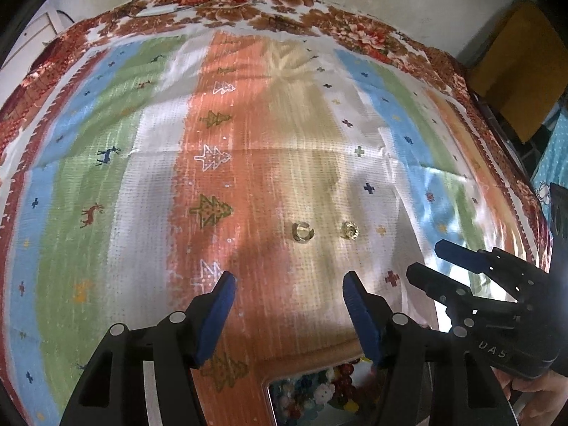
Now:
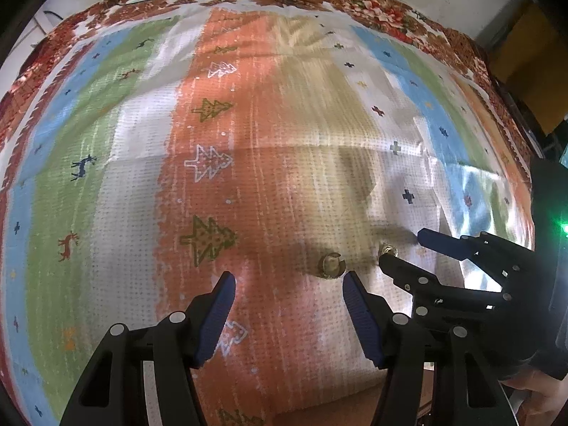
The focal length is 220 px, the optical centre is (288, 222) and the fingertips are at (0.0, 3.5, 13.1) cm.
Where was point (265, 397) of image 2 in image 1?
[250, 340]
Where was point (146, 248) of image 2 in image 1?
[162, 215]
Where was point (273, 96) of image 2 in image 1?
[263, 111]
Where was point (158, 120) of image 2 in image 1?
[173, 124]
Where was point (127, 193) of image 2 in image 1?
[148, 176]
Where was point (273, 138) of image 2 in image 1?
[261, 142]
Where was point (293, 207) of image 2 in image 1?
[275, 191]
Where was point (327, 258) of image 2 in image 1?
[300, 228]
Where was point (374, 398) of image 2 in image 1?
[348, 355]
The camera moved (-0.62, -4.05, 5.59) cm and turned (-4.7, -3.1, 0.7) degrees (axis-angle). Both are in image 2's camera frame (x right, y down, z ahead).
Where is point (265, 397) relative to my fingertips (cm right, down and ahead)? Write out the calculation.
In image 1: (250, 340)
Lens distortion: too large to triangulate
Depth ≈ 12.4 cm
Right of the camera ≈ -1.7 cm
Down from the camera ≈ 12.9 cm
From the fingertips = (right, down, depth) - fingertips = (-1.7, 12.9, 12.4) - (0.0, 3.5, 13.1) = (-1.7, 9.4, -0.7) cm
Would the fingertips close on that exact spot? no
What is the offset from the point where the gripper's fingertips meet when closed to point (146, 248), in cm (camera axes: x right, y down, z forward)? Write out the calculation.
In image 1: (162, 215)
Lens distortion: too large to triangulate
Depth ≈ 13.9 cm
Right of the camera ≈ -10.7 cm
Down from the camera ≈ 1.9 cm
From the fingertips = (right, down, depth) - fingertips = (-10.7, 1.9, 13.9) - (0.0, 3.5, 13.1) = (-10.7, -1.6, 0.8) cm
Would the fingertips close on that exact spot? no
